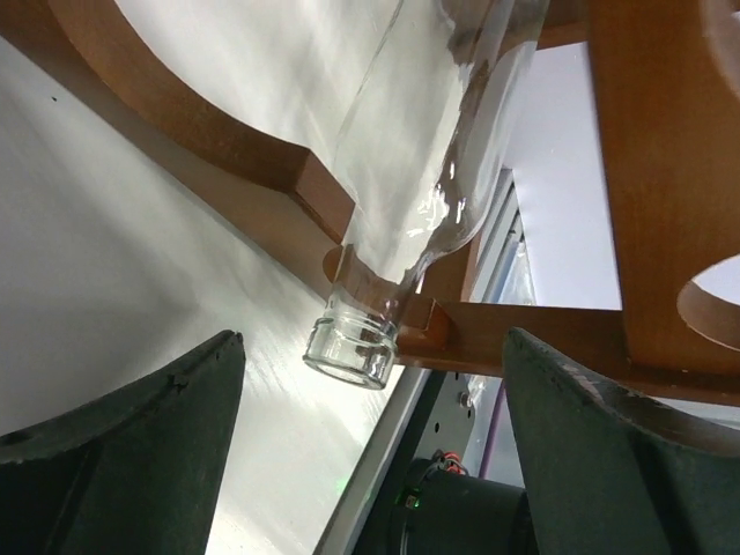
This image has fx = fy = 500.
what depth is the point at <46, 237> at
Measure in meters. approximately 0.116 meters
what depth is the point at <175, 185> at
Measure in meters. approximately 0.146 meters
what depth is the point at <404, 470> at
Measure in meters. approximately 0.262 meters
